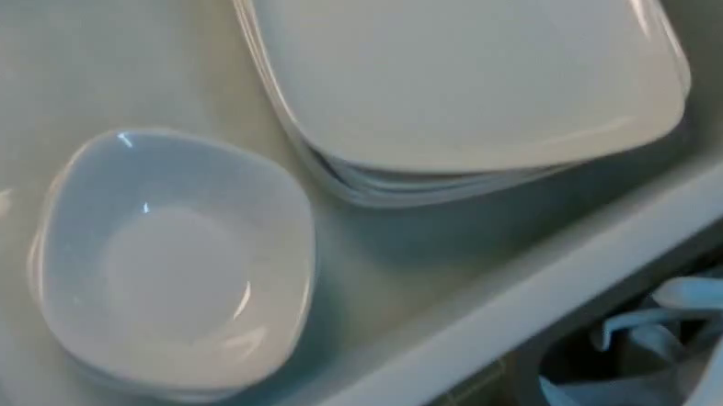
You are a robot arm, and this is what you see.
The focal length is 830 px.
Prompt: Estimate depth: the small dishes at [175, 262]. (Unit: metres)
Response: 0.420 metres.

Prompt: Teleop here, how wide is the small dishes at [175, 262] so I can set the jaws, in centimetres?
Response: 13.1 centimetres.

